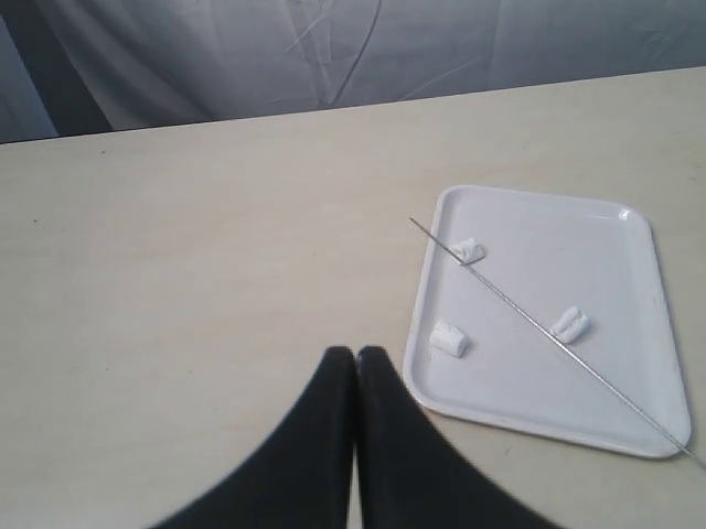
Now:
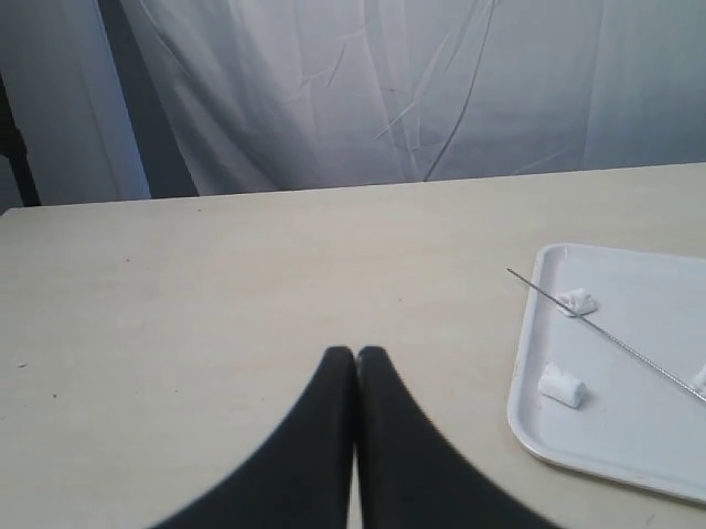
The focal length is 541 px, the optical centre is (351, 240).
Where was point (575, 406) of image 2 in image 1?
[458, 355]
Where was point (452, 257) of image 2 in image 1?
[362, 203]
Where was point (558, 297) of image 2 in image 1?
[452, 248]
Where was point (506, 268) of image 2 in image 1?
[410, 218]
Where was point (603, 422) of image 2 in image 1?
[480, 369]
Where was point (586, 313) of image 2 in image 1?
[475, 261]
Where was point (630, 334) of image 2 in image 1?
[509, 280]
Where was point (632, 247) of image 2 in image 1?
[522, 184]
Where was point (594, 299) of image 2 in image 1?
[482, 247]
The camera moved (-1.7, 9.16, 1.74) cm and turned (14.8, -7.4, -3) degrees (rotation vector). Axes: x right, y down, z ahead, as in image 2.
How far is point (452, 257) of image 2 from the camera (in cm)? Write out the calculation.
Match in image 1: (362, 203)
Lens distortion: small
Without the rotation = (362, 203) rotated by (-14.8, 7.4, 3) degrees = (432, 347)
Shift in y = 347 - 257 = 90 px
Pixels from centre = 347 - 240 = 107 px
Depth = (focal length * move down - pixels from centre * move ahead) / shift = (541 * 9.16 - 107 * 1.74) / 90 = (4955.56 - 186.18) / 90 = 4769.38 / 90 = 53.0 cm
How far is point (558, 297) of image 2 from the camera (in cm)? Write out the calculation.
Match in image 1: (452, 248)
Lens distortion: small
Without the rotation = (452, 248) rotated by (-14.8, 7.4, 3) degrees = (528, 402)
Shift in y = 402 - 297 = 105 px
Pixels from centre = 402 - 240 = 162 px
Depth = (focal length * move down - pixels from centre * move ahead) / shift = (541 * 9.16 - 162 * 1.74) / 105 = (4955.56 - 281.88) / 105 = 4673.68 / 105 = 44.5 cm
